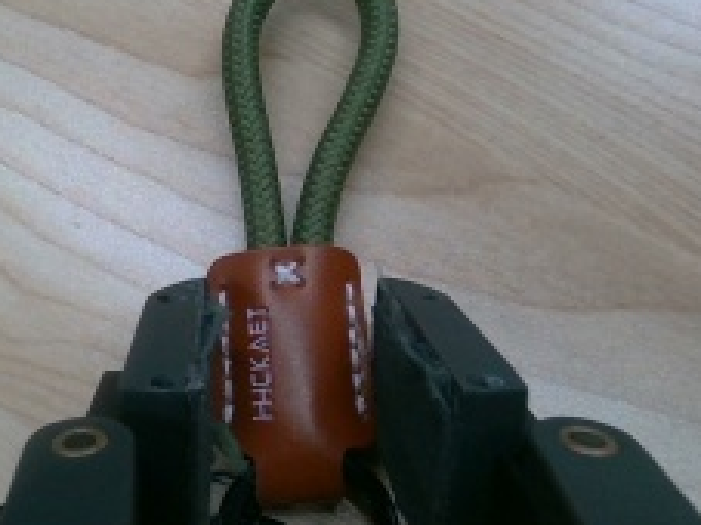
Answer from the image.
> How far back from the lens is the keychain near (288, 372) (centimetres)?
around 8.7cm
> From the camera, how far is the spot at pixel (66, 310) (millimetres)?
around 113mm
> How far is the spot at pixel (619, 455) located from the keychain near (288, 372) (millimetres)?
around 38mm
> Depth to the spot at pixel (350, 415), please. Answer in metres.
around 0.087m
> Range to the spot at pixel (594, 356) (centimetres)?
around 11.9cm
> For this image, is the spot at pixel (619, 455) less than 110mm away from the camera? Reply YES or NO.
YES
